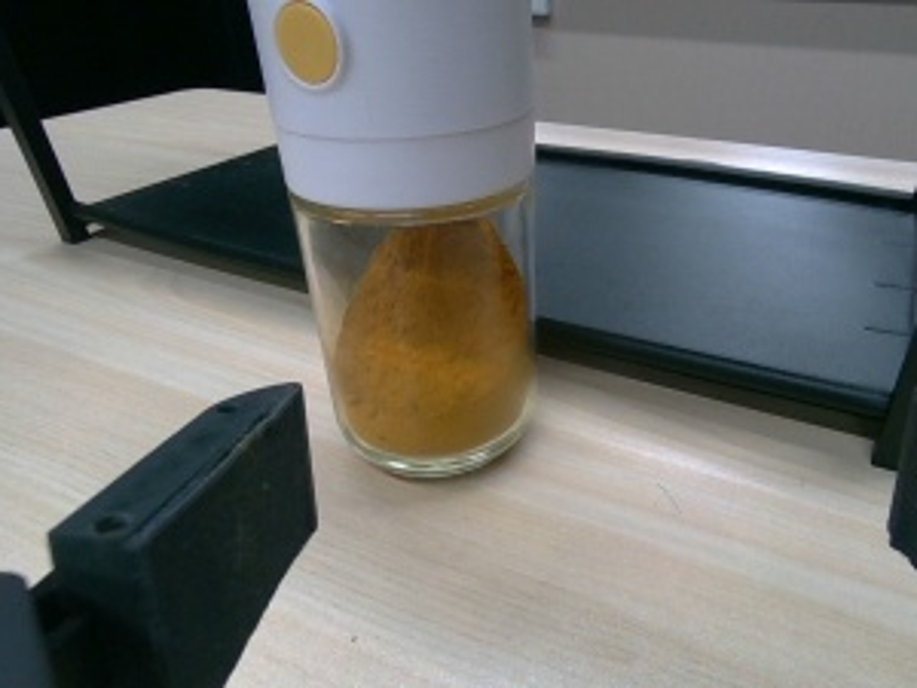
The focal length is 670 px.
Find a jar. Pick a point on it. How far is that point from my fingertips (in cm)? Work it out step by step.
Where the fingertips would meet: pixel (590, 406), depth: about 11.2 cm
Jar: pixel (395, 74), depth: about 16.7 cm
Forward = object depth - fingertip depth = 16.7 - 11.2 = 5.5 cm
Right of the fingertips: about -4.5 cm
Down from the fingertips: about -8.0 cm
Total distance = sqrt(forward^2 + right^2 + down^2) = sqrt(5.5^2 + (-4.5)^2 + (-8.0)^2) = 10.7 cm
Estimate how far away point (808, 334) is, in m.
0.306
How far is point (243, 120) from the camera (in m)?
0.690
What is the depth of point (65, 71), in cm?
114.9
